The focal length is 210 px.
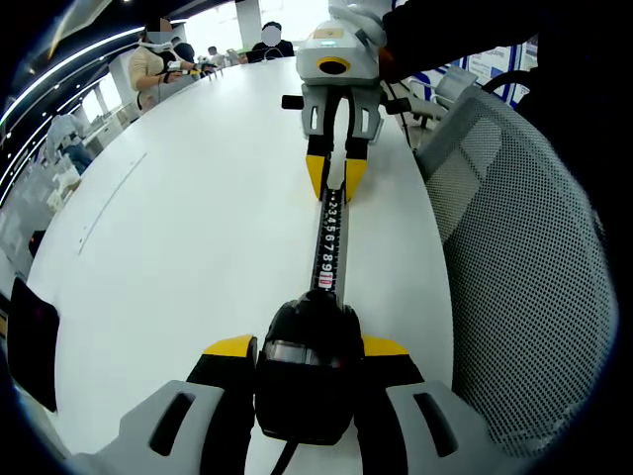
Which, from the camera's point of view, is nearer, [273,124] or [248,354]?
[248,354]

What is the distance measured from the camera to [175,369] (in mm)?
133

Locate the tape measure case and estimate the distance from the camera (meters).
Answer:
(308,380), 0.067 meters

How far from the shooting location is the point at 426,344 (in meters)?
0.144

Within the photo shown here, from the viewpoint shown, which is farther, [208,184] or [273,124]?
[273,124]

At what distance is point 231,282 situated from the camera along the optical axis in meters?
0.183

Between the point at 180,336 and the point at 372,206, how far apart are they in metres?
0.241

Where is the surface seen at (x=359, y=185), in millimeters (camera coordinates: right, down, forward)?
(58, -68, 247)

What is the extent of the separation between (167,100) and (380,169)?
4.109ft

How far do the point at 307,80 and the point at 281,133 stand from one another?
0.176 meters

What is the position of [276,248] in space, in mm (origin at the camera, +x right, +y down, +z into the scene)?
(-34, 8, 201)

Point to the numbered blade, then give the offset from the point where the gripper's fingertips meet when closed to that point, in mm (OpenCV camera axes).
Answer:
(328,238), offset (12, -60, 83)

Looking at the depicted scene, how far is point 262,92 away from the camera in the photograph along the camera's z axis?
1.693ft

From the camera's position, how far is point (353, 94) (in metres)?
0.175

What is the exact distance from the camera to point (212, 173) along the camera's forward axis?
280 mm

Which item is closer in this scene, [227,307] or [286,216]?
[227,307]

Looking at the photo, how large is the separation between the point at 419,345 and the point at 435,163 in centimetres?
25.0

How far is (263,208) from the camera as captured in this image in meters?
0.232

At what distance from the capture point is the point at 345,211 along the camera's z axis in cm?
22.0
